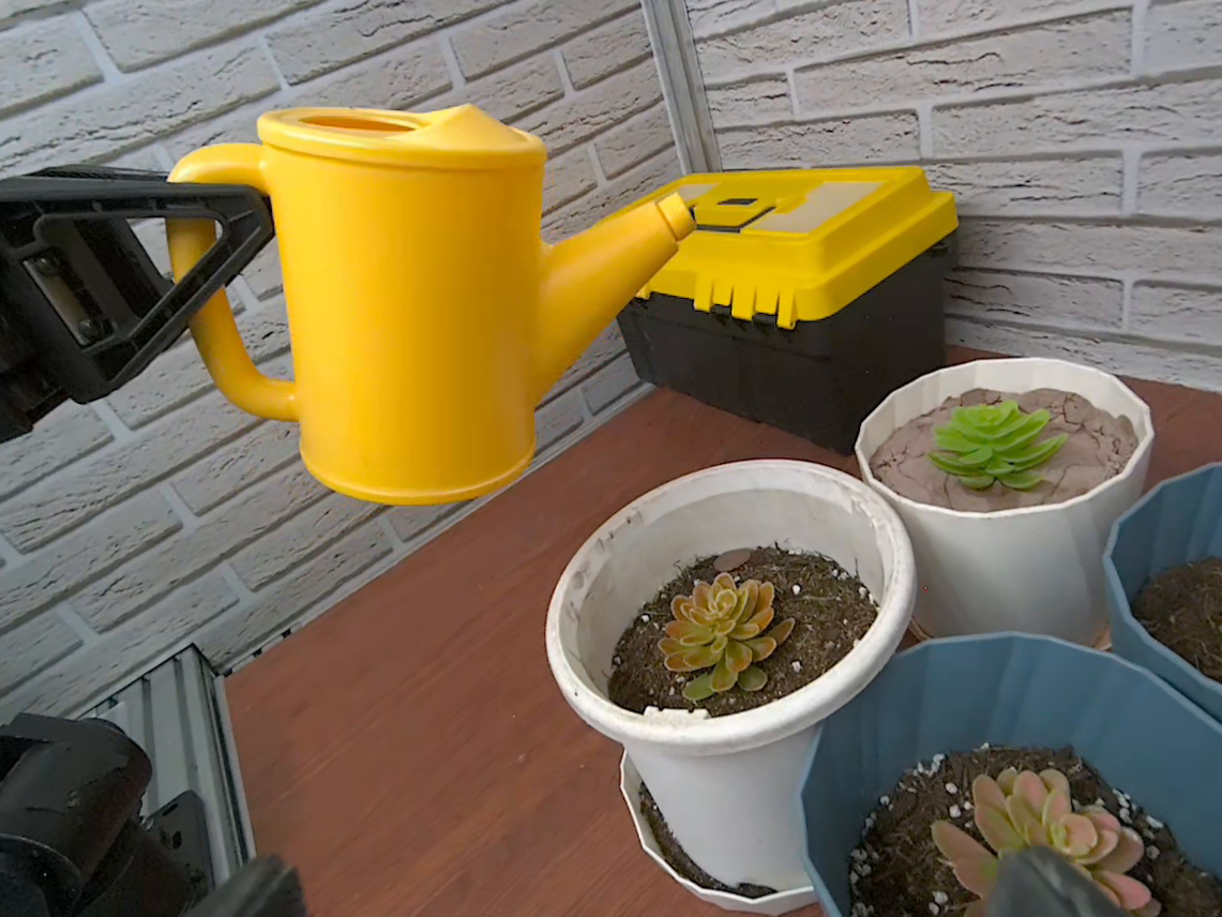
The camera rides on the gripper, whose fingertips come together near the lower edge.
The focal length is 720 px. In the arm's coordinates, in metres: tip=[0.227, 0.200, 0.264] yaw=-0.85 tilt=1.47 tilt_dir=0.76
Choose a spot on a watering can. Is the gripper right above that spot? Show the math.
Watering can: pixel (407, 331)
Going straight down, the gripper lands: below the picture
Error right in the picture ≈ -0.078 m
Error up in the picture ≈ 0.171 m
Picture right, in the arm's axes = (cos(yaw), sin(yaw)) = (cos(-0.85), sin(-0.85)) = (0.660, -0.751)
Picture up, in the arm's axes = (-sin(yaw), cos(yaw)) = (0.751, 0.660)
Move = error right × picture right + error up × picture up = -0.078 × (0.660, -0.751) + 0.171 × (0.751, 0.660) = (0.077, 0.171) m
Goal = tip + move = (0.227, 0.200) + (0.077, 0.171) = (0.304, 0.371) m
Length of the move = √(0.077² + 0.171²) = 0.188 m
Lined up (within 0.02 m)? 0.188 ≥ 0.02, so no
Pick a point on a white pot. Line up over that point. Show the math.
White pot: pixel (705, 787)
Going straight down, the gripper lands: below the picture
Error right in the picture ≈ -0.037 m
Error up in the picture ≈ 0.137 m
Picture right, in the arm's axes = (cos(yaw), sin(yaw)) = (cos(-0.85), sin(-0.85)) = (0.660, -0.751)
Picture up, in the arm's axes = (-sin(yaw), cos(yaw)) = (0.751, 0.660)
Move = error right × picture right + error up × picture up = -0.037 × (0.660, -0.751) + 0.137 × (0.751, 0.660) = (0.078, 0.118) m
Goal = tip + move = (0.227, 0.200) + (0.078, 0.118) = (0.305, 0.318) m
Length of the move = √(0.078² + 0.118²) = 0.141 m
Lined up before moving (within 0.02 m)? 0.141 ≥ 0.02, so no
